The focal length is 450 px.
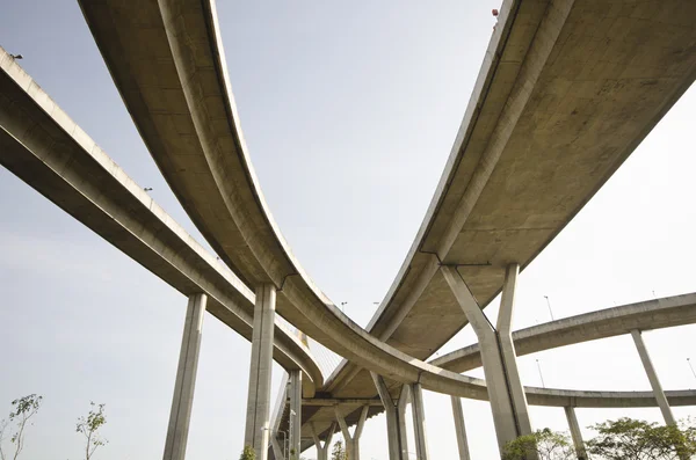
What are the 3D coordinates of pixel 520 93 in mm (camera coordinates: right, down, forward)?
(6699, -5323, 17453)

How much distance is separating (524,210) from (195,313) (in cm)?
1923

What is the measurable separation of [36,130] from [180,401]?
15577mm

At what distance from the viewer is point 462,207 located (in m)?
24.0

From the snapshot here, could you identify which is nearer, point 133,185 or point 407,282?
point 133,185

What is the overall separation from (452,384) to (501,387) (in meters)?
18.7

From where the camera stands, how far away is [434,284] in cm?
3052

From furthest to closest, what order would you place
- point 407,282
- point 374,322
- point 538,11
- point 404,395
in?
point 404,395 → point 374,322 → point 407,282 → point 538,11

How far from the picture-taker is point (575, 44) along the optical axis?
15336mm

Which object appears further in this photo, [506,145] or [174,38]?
[506,145]

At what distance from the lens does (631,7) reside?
1418cm

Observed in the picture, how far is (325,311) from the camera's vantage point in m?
29.2

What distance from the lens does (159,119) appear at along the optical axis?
14.8 meters

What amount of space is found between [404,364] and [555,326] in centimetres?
1434

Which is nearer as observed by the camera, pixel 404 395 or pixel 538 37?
pixel 538 37

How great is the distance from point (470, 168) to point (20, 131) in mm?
17975

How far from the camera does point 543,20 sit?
1518 centimetres

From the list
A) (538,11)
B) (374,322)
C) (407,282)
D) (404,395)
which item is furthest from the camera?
(404,395)

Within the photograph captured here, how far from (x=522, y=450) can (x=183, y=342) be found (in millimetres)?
18406

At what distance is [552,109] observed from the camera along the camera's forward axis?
17797mm

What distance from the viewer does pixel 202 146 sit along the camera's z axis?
621 inches

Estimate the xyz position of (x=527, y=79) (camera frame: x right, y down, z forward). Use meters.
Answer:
(6.73, -5.66, 16.84)

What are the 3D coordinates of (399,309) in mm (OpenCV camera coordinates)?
(4076, 6320, 35438)
